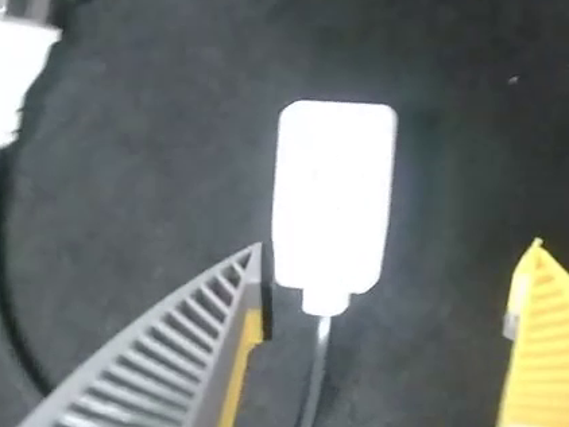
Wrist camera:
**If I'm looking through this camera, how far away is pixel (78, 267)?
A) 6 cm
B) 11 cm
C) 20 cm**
C

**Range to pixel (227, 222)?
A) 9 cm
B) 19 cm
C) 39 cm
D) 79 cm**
B

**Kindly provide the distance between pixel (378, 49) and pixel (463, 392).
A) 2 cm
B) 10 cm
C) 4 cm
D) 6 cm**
B

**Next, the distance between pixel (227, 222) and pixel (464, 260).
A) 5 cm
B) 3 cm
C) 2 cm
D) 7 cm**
D

